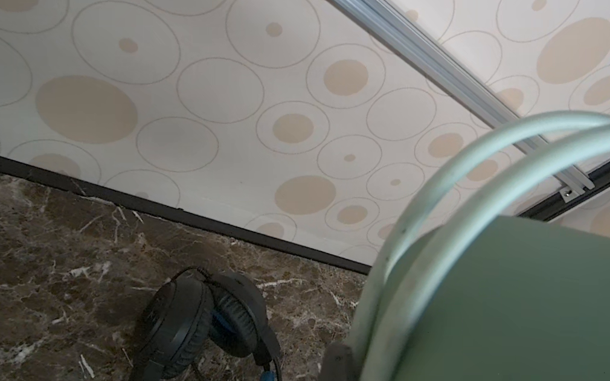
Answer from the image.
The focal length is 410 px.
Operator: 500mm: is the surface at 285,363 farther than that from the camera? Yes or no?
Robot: yes
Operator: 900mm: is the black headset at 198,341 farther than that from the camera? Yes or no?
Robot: no
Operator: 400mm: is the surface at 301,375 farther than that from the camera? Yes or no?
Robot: yes
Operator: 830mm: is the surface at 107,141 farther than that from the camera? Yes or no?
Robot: no
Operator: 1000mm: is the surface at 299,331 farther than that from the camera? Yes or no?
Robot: no
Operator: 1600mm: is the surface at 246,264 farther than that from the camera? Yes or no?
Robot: no
